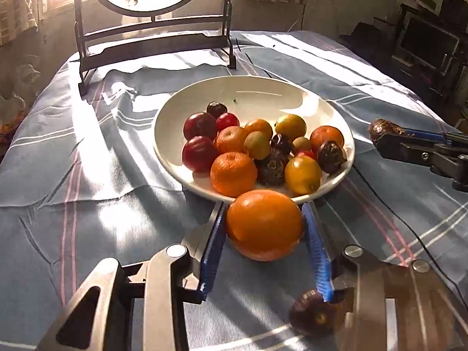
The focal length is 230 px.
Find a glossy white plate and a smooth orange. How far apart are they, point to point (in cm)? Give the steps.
Glossy white plate: pixel (190, 102), depth: about 32.6 cm
Smooth orange: pixel (264, 224), depth: about 10.1 cm
Offset in the image plane: about 15.0 cm
Depth offset = 32.6 - 10.1 = 22.5 cm
Distance = sqrt(offset in the image plane^2 + depth offset^2) = sqrt(15.0^2 + 22.5^2) = 27.0 cm
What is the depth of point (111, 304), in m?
0.047
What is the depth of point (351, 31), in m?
1.381
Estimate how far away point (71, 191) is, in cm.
19.9
